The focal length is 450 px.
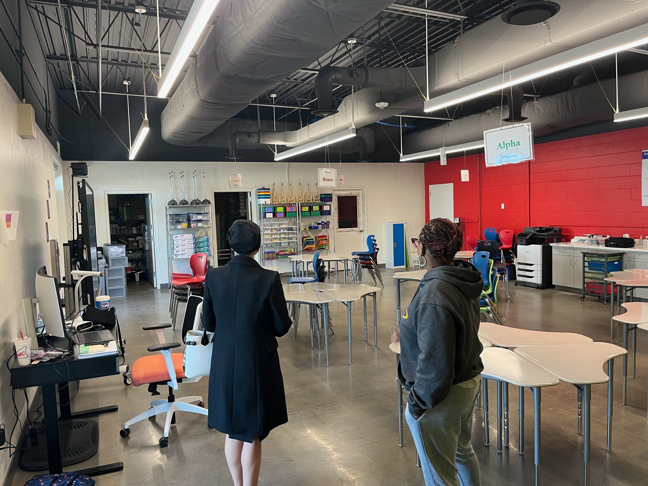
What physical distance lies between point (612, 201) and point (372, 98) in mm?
4999

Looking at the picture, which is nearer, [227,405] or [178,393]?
[227,405]

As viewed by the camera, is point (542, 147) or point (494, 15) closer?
point (494, 15)

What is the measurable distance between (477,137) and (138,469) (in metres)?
8.56

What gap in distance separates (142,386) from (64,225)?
642 centimetres

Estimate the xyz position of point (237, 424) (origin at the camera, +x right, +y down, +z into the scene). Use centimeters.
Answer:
(-44, 93, 232)

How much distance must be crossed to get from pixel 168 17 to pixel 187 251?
19.5 feet

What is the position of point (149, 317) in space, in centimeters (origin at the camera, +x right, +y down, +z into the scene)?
(-292, 124, 759)

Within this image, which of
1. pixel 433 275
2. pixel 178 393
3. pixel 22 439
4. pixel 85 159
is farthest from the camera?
pixel 85 159

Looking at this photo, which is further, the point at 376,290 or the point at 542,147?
the point at 542,147

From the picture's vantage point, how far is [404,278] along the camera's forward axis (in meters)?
6.12

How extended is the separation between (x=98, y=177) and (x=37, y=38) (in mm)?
4456

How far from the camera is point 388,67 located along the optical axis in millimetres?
7246

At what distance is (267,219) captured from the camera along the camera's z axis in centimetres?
1166

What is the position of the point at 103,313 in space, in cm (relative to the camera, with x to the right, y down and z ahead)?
(-212, 67, 436)

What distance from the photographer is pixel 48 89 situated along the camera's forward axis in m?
7.02

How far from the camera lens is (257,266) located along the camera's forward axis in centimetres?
240

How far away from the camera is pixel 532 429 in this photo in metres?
3.36

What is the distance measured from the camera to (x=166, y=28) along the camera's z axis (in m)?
6.58

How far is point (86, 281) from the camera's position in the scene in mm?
5289

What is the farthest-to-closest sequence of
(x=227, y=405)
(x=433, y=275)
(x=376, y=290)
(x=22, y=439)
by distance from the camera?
(x=376, y=290) → (x=22, y=439) → (x=227, y=405) → (x=433, y=275)

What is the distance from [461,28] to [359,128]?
5346 mm

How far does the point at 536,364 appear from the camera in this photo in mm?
2713
